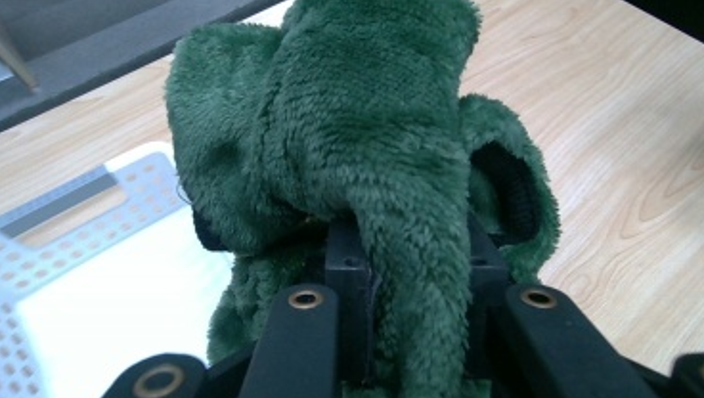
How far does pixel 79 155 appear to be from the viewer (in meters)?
0.41

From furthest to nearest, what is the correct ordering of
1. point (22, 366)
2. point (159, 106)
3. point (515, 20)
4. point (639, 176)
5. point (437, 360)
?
point (515, 20) → point (159, 106) → point (639, 176) → point (22, 366) → point (437, 360)

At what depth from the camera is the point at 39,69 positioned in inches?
48.78

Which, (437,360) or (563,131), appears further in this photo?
(563,131)

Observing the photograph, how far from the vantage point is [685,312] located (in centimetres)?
31.9

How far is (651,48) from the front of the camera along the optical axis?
1.564 feet

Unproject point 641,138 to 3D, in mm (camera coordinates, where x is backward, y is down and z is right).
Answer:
(-409, -60, 288)

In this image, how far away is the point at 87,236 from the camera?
329mm

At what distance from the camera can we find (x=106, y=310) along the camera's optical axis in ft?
1.06

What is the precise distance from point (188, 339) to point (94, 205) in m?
0.13

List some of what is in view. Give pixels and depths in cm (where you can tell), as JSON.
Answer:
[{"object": "green plush garment", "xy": [372, 144]}, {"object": "white perforated basket", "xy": [8, 297], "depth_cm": 31.7}]

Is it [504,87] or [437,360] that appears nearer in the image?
[437,360]

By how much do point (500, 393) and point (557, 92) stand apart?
44.3 cm

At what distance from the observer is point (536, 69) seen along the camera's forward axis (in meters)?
0.46

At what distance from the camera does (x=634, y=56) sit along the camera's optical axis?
0.47 m

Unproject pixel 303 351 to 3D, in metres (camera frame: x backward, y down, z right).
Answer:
(-0.060, 0.022, -0.007)

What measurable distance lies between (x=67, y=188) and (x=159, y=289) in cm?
10.1

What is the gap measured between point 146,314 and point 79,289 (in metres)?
0.06
